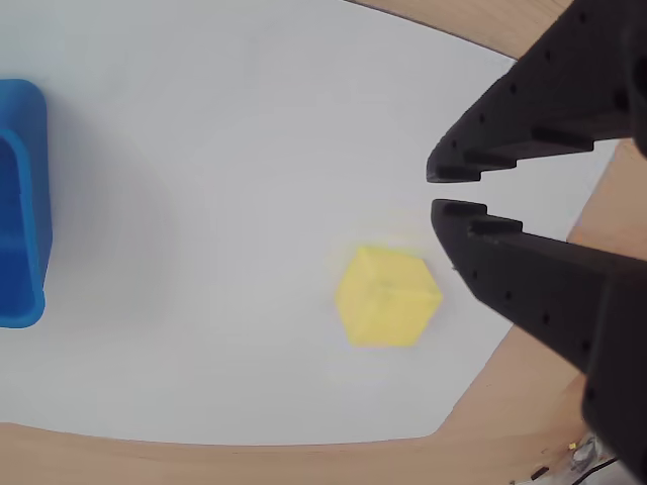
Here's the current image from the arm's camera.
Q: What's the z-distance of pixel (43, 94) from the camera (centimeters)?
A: 20.2 cm.
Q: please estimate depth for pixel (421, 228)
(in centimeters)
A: 31.4 cm.
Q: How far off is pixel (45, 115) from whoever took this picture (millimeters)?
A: 209 mm.
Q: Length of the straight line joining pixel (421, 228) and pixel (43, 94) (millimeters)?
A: 289 mm.
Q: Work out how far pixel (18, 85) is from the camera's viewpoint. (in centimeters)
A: 19.3 cm.
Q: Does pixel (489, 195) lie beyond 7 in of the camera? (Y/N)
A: Y.
